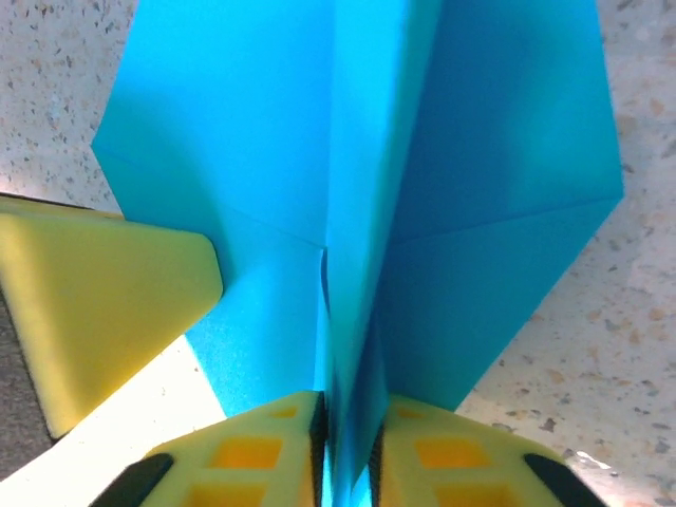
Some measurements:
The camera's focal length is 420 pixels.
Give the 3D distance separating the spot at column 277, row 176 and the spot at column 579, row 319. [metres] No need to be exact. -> 0.07 m
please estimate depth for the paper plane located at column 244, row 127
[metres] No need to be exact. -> 0.09 m
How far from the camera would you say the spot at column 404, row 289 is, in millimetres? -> 85 mm
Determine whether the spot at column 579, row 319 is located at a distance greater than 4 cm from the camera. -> yes
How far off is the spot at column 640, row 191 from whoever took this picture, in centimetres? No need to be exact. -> 7 cm
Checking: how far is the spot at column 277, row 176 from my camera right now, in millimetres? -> 89 mm
